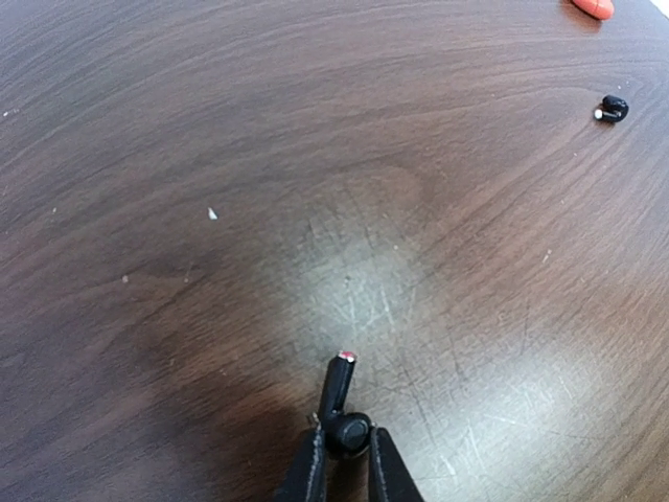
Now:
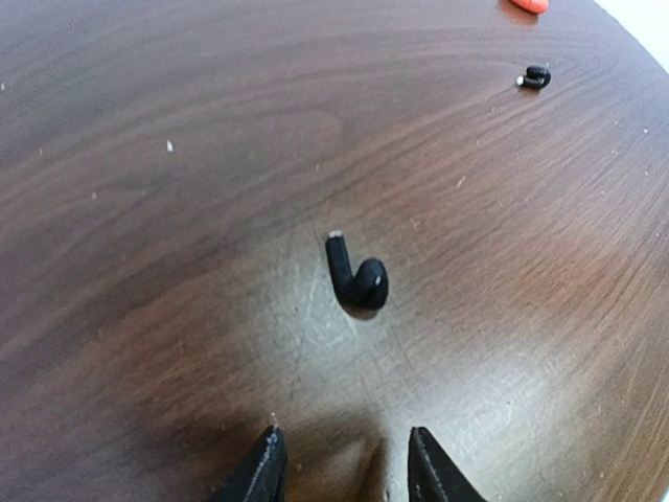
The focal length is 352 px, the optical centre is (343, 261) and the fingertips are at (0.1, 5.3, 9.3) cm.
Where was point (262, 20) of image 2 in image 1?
[314, 30]
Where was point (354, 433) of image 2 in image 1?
out of view
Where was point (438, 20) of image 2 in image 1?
[508, 32]
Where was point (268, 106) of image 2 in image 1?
[330, 157]
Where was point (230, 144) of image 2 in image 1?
[288, 214]
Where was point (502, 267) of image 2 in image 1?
[579, 356]
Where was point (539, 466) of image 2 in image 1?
out of view
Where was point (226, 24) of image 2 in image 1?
[269, 35]
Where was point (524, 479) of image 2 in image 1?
out of view
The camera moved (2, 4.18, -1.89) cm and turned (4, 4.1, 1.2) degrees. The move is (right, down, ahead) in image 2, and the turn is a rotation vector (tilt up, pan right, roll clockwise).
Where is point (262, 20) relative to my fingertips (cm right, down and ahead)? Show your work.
Same point in image 1: (314, 30)
Lens distortion: too large to triangulate
Estimated depth ≈ 17.6 cm
Right of the camera ≈ -4.9 cm
Down from the camera ≈ -14.6 cm
Offset = (right, down, depth) - fingertips = (-4.9, -14.6, 17.6) - (0.1, 5.3, 9.3) = (-5.0, -19.9, 8.3) cm
Between the fingers? no
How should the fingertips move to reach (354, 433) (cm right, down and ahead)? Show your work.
Same point in image 1: out of view, so can't triangulate
Estimated depth ≈ 10.5 cm
Right of the camera ≈ 0.4 cm
Down from the camera ≈ 5.6 cm
Offset = (right, down, depth) - fingertips = (0.4, 5.6, 10.5) - (0.1, 5.3, 9.3) = (0.3, 0.3, 1.2) cm
Between the fingers? maybe
